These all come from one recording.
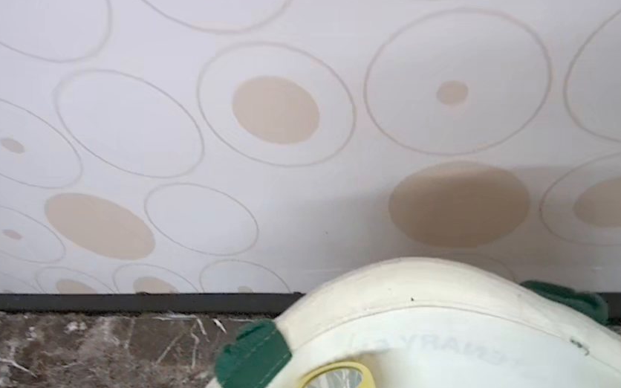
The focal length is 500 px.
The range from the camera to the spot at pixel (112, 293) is 591 millimeters.
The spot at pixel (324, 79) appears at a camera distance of 314 millimeters.
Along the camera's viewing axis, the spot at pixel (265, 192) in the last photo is 409 millimeters out.
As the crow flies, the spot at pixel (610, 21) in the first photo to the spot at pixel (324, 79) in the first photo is 148 millimeters.
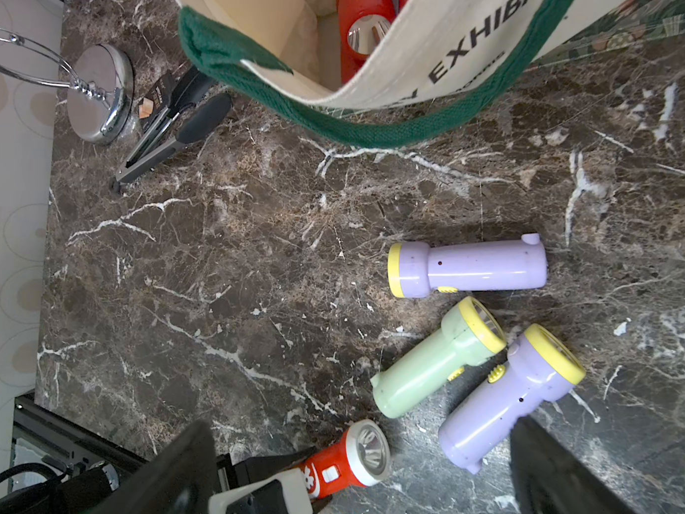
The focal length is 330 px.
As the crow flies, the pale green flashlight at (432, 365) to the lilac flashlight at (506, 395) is 57 millimeters.
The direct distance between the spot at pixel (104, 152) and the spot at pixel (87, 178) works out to 58 millimeters.
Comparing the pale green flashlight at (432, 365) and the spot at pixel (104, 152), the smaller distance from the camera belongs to the pale green flashlight at (432, 365).
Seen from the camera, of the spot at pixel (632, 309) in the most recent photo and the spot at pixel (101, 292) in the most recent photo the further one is the spot at pixel (101, 292) in the most recent photo.
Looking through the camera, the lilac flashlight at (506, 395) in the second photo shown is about 245 millimeters away.
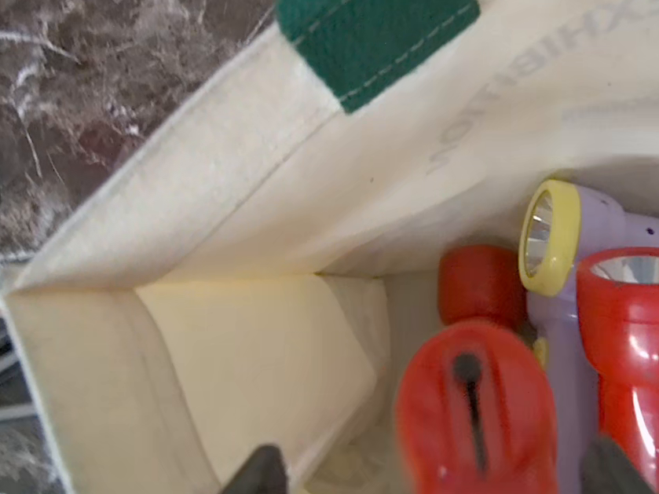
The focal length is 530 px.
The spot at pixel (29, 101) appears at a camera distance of 471 millimeters.
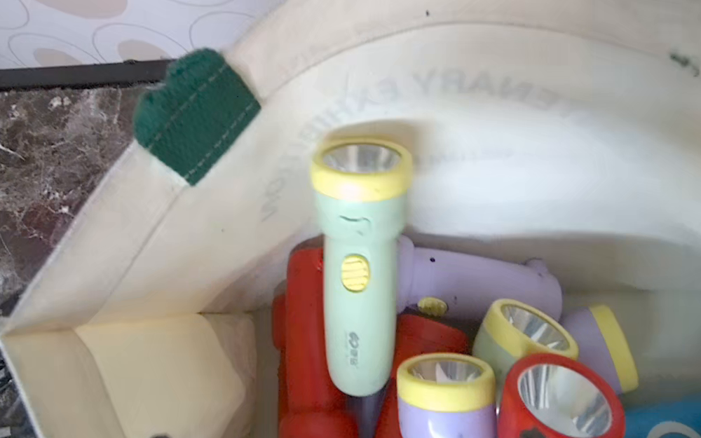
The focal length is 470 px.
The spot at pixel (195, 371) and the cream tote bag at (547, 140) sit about 195 millimeters from each other.
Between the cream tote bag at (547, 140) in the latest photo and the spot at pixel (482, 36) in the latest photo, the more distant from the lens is the cream tote bag at (547, 140) in the latest photo.
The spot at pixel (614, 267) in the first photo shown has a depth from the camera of 415 millimeters.
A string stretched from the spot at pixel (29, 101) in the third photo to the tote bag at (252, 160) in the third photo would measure 427 millimeters.
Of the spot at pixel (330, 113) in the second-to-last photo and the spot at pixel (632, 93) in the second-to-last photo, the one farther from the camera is the spot at pixel (632, 93) in the second-to-last photo.
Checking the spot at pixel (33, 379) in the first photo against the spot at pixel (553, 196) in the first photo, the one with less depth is the spot at pixel (553, 196) in the first photo.
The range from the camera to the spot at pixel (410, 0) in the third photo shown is 100 millimeters.
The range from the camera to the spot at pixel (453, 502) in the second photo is 296 millimeters.
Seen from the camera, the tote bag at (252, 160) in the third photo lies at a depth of 117 millimeters.
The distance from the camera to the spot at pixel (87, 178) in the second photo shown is 578 millimeters.
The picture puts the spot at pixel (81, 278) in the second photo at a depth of 578 millimeters.
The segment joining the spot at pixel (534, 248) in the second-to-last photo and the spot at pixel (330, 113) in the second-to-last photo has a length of 134 millimeters.
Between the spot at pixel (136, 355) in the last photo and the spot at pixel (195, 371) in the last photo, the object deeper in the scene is the spot at pixel (195, 371) in the last photo.
